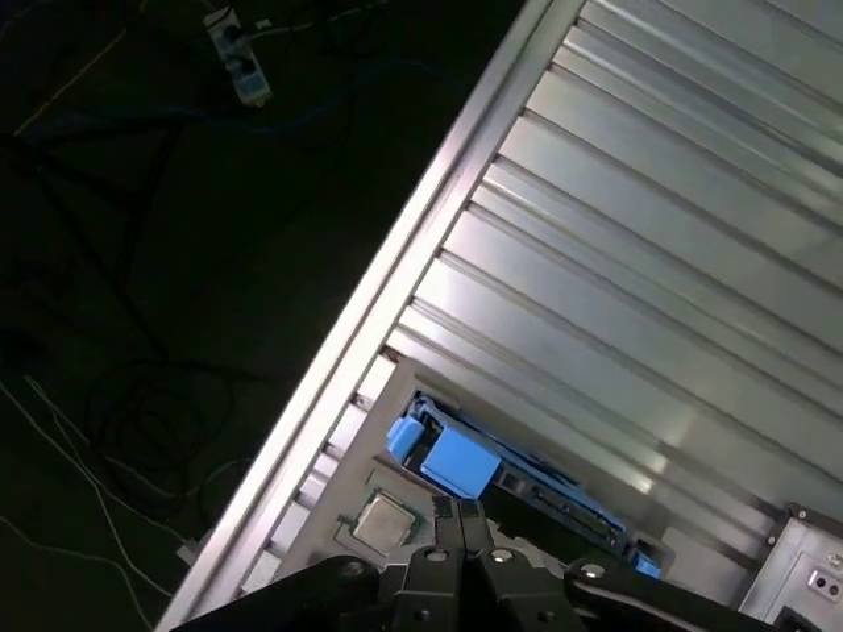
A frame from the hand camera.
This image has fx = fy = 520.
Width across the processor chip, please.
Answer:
3.5 cm
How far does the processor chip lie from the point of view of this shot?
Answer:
34.3 cm
